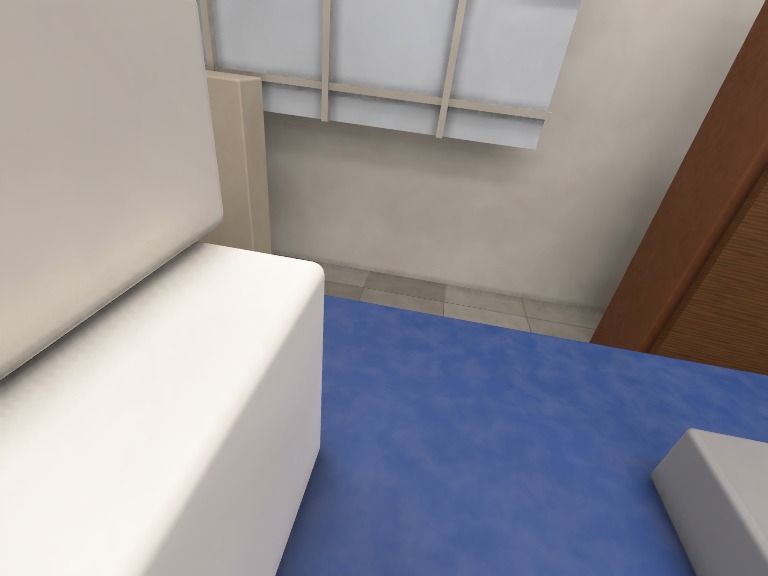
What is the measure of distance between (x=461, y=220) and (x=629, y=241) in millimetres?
953

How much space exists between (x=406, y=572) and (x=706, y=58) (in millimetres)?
2324

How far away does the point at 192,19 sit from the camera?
32.3 centimetres

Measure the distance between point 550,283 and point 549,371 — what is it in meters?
1.768

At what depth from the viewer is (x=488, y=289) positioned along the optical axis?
2.470 metres

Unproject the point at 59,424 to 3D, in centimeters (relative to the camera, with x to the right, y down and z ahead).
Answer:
(-18.1, 7.6, 21.2)

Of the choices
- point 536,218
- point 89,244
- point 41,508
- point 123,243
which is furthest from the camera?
point 536,218

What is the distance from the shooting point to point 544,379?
0.748 metres

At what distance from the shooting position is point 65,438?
0.205 metres

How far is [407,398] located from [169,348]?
47.0cm

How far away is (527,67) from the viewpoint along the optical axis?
160.3 cm

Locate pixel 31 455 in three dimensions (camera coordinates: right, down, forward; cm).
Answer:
(-18.2, 8.6, 19.6)

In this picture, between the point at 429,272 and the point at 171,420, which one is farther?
the point at 429,272

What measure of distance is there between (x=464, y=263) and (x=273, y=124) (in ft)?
4.578

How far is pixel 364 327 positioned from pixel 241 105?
4.293 ft

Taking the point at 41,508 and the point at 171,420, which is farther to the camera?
the point at 171,420

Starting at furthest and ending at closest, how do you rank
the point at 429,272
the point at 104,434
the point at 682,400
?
1. the point at 429,272
2. the point at 682,400
3. the point at 104,434

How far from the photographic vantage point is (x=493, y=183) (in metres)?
2.122

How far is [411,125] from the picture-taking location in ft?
5.886

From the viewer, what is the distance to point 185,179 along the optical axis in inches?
13.80

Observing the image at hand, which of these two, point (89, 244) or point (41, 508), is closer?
point (41, 508)

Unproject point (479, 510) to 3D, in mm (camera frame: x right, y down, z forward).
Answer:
(130, 303, 517)

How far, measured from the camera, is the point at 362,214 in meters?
2.344
